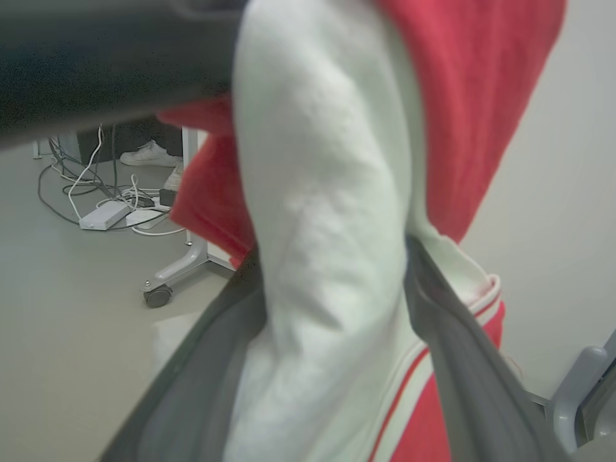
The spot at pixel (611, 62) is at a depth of 38.0 cm.
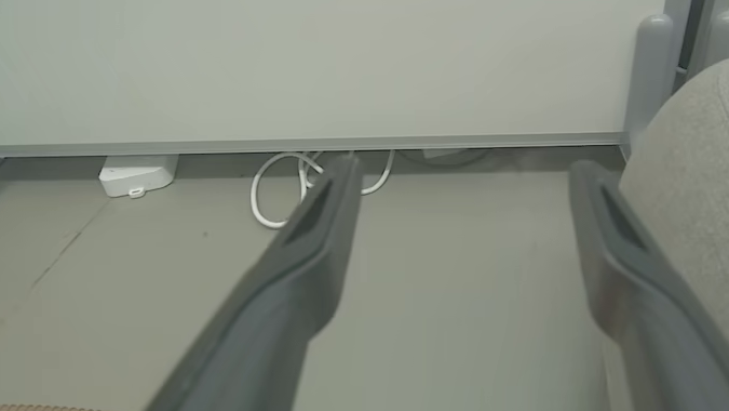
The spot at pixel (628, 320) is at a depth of 7.2 cm.
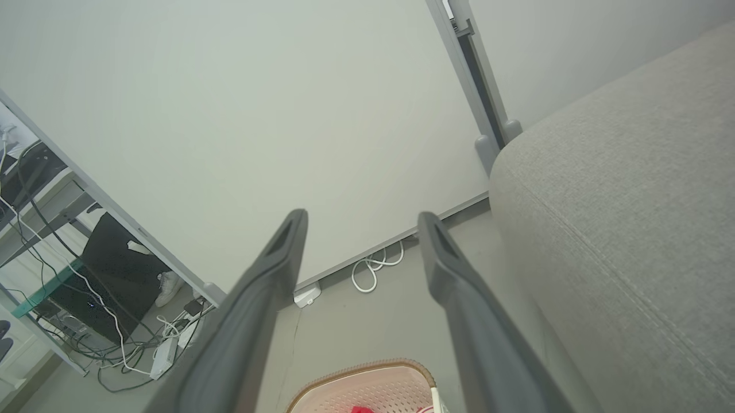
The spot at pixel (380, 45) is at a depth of 61.4 cm.
